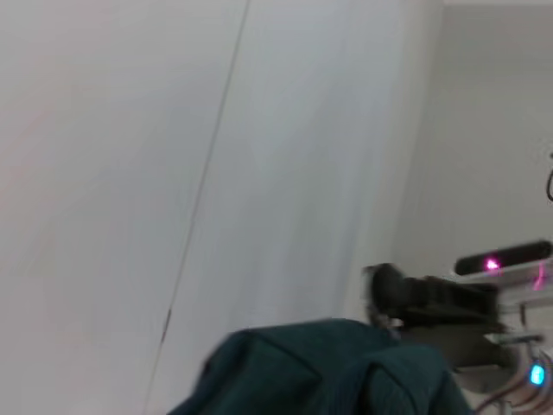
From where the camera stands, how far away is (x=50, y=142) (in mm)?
476

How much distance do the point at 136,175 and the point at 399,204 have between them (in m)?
1.08

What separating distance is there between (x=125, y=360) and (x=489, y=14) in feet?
4.75

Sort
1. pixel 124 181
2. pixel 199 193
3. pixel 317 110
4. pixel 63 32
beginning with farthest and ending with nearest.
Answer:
pixel 317 110, pixel 199 193, pixel 124 181, pixel 63 32

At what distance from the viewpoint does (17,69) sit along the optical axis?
437 millimetres

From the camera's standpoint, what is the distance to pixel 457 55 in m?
1.57

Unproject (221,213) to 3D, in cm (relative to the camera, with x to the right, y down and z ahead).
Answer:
(-6.9, 0.6, 73.4)

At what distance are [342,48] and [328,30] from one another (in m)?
0.07

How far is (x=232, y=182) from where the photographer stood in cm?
74.3

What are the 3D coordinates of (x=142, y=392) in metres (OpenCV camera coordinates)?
(-0.160, 0.228, 0.660)

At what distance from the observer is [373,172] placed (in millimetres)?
1269

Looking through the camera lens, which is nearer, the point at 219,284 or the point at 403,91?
the point at 219,284

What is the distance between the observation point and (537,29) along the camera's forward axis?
1.50 meters

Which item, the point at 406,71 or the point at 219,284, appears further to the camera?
the point at 406,71

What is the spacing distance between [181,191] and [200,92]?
0.12m

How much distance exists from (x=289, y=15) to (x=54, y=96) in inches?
17.41

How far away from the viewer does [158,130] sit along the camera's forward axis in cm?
59.4

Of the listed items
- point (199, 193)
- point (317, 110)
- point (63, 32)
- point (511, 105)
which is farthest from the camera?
point (511, 105)

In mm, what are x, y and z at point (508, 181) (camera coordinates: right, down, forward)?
(648, -79, 1451)

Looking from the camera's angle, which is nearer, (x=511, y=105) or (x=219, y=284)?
(x=219, y=284)

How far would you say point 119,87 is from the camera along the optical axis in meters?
0.53

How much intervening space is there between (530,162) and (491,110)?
18.5 cm

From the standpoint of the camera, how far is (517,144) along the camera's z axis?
1461 mm
